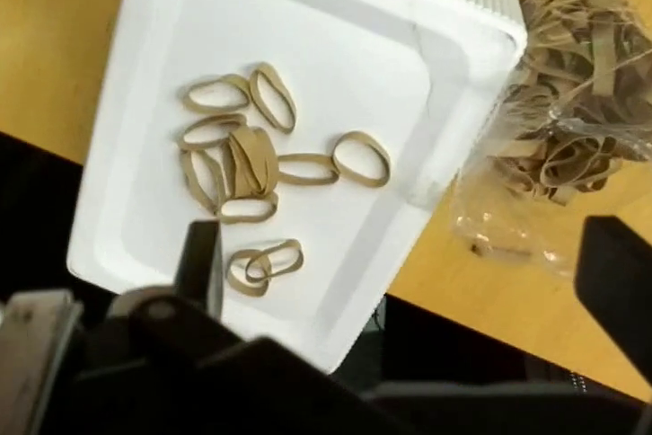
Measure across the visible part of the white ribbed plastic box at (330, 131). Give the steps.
True span ≈ 26.4 cm
Endpoints: (111, 47), (451, 178)
Span in pixels = √((451 − 111)² + (178 − 47)²) = 364 px
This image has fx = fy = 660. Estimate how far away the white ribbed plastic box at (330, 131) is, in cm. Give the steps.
Distance from the camera = focal length × true span / span in pixels = 660 × 26.4 / 364 = 47.9 cm
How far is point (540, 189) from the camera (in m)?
0.499
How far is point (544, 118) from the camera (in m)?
0.450
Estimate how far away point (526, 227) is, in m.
0.651
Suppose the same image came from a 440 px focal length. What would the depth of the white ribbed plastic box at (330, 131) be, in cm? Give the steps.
Distance from the camera = focal length × true span / span in pixels = 440 × 26.4 / 364 = 31.9 cm
